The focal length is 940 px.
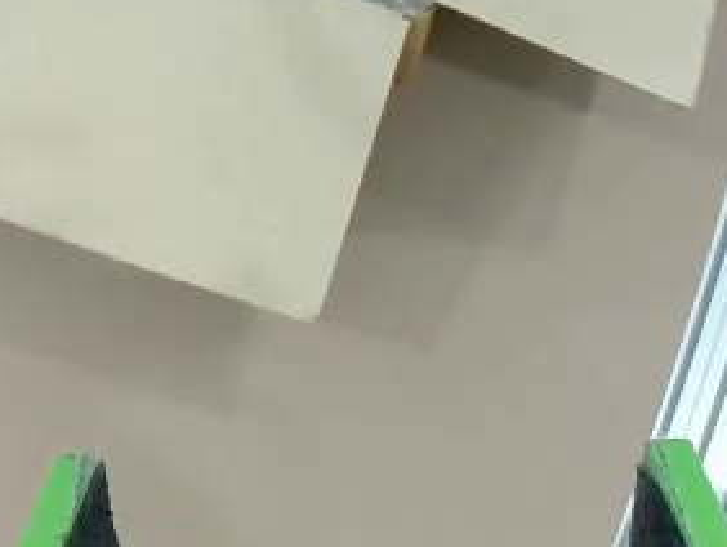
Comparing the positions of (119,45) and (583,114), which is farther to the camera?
(583,114)

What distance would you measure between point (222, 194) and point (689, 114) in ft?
0.798

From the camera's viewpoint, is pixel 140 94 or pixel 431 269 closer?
pixel 140 94

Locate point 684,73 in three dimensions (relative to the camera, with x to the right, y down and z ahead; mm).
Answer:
(136, -83, 372)

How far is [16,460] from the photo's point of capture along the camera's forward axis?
1.454 ft

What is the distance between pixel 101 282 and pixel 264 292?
11.3cm

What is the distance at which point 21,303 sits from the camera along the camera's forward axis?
0.448m

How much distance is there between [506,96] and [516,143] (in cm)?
2.4

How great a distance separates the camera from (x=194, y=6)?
0.360 m

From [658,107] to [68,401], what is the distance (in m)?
0.331

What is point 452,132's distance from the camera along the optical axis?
453 mm

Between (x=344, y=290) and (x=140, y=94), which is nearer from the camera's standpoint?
(x=140, y=94)

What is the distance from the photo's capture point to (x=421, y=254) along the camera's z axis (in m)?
0.449

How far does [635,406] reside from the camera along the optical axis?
44.5 cm

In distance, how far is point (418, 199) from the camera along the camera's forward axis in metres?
0.451

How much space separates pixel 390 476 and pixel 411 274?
97 millimetres

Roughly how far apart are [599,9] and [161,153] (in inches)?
7.41

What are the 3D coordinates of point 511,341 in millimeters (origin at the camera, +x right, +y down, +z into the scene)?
(71, 33, 447)

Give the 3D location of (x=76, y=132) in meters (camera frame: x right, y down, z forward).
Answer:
(-0.119, -0.057, 0.371)

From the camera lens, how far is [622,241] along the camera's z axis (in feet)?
1.476

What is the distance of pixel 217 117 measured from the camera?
0.367 m
